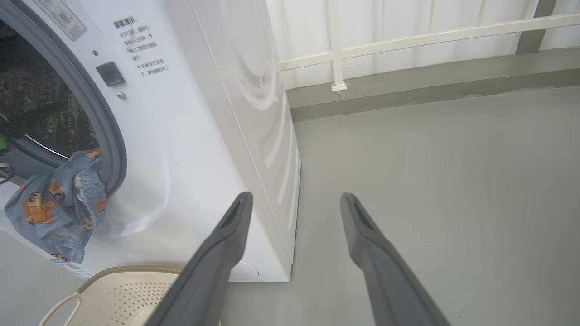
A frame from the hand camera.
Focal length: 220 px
Query: between the spot at pixel column 409, row 228 and the white railing at column 335, row 54 which is further from camera
Result: white railing at column 335, row 54
Query: The spot at pixel column 375, row 193 or the spot at pixel column 128, row 179: which one is farther away from the camera?
Result: spot at pixel column 375, row 193
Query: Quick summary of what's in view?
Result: A white front-loading washing machine with a patterned blue cloth hanging out of its opening, next to a beige basket on a grey floor with a white railing behind.
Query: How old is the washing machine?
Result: Can't tell from a photo.
Query: Which one is more in the foreground, the low grey kerb at column 430, row 90 or the spot at pixel column 73, row 190?
Result: spot at pixel column 73, row 190
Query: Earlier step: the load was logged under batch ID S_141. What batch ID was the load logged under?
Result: The load was logged under batch ID S_141.
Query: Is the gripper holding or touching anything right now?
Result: No, the jaws are open and empty.
